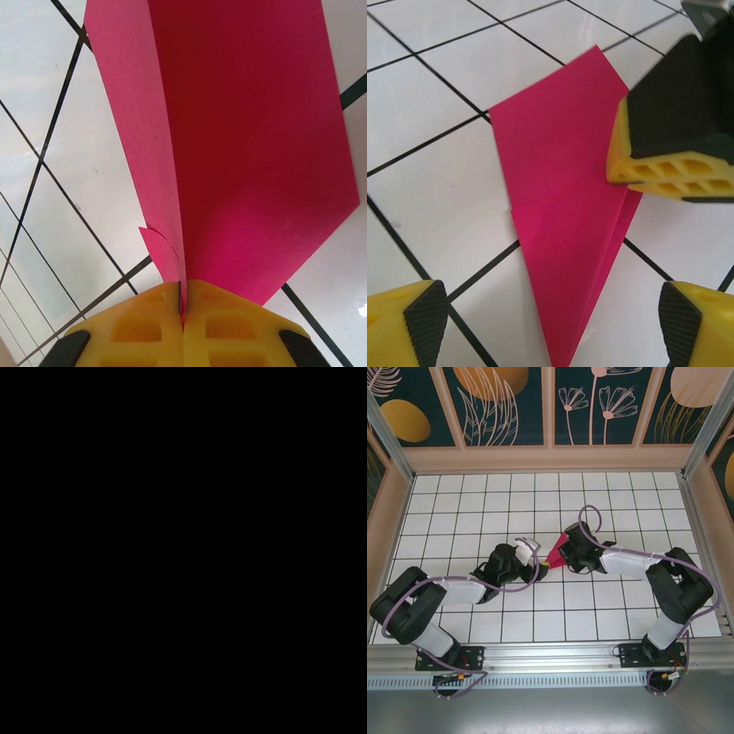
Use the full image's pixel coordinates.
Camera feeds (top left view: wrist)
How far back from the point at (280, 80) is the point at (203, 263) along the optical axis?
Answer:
32 millimeters
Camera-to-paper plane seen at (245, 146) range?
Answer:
94 millimeters
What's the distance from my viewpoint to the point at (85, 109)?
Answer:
158 millimeters
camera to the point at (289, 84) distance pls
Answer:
84 millimeters
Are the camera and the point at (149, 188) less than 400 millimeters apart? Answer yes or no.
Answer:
yes
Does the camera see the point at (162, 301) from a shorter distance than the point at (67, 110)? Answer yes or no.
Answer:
yes
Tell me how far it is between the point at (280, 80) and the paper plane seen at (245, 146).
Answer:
21 millimeters
